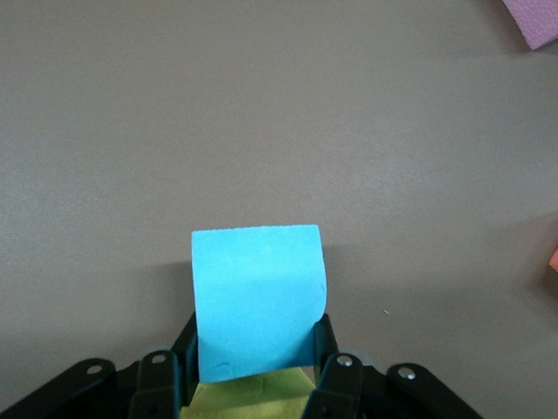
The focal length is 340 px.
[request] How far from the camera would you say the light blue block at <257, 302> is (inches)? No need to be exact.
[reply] It's 5 in away.
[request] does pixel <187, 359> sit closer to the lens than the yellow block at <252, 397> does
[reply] yes
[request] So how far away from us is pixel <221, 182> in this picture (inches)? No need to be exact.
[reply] Close to 8 in.
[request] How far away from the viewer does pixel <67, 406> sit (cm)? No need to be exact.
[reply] Around 9 cm.
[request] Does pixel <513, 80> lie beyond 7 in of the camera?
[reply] yes
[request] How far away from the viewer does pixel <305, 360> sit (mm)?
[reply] It's 139 mm away.
